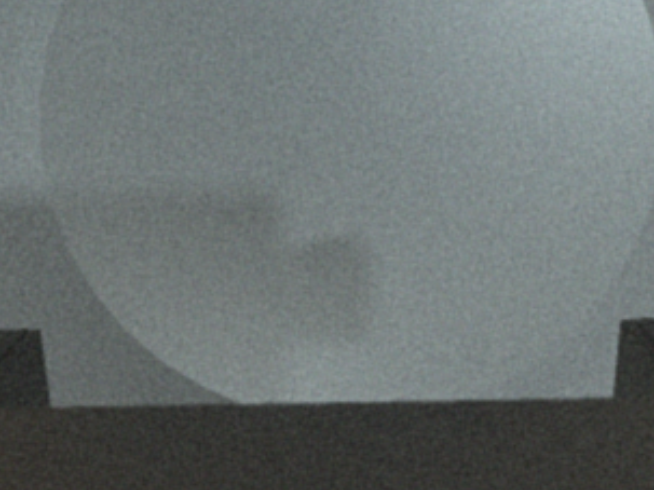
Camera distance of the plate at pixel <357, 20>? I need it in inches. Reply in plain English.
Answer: Looks like 6.4 in.
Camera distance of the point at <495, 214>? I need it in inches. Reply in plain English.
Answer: Looks like 7.1 in.
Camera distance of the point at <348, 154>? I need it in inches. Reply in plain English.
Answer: Looks like 6.8 in.
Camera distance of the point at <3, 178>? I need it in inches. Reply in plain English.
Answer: Looks like 6.8 in.
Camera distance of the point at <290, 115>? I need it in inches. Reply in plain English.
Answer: Looks like 6.7 in.
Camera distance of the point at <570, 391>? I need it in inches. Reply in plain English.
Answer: Looks like 7.7 in.
